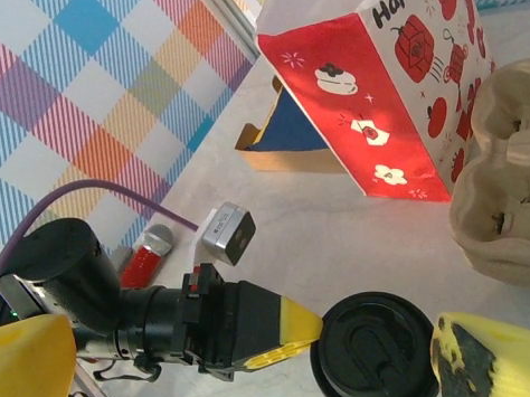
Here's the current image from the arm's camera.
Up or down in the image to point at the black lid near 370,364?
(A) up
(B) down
(B) down
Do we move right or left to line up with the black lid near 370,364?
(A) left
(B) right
(B) right
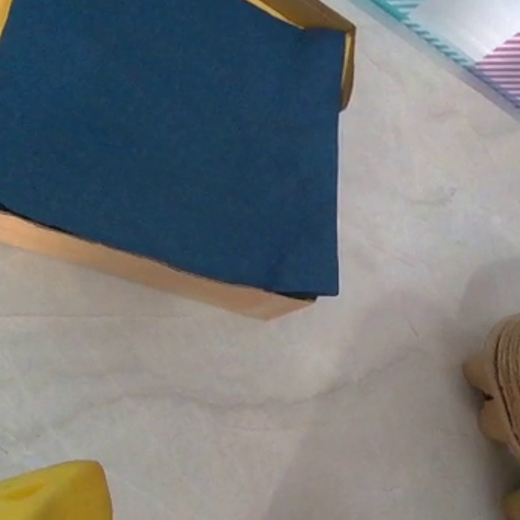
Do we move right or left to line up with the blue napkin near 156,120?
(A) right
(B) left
(B) left
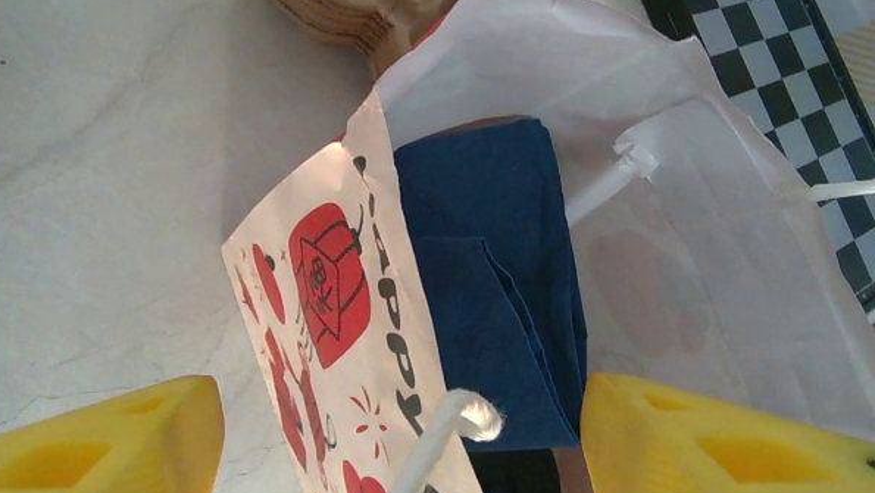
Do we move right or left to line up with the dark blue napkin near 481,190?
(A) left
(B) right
(B) right
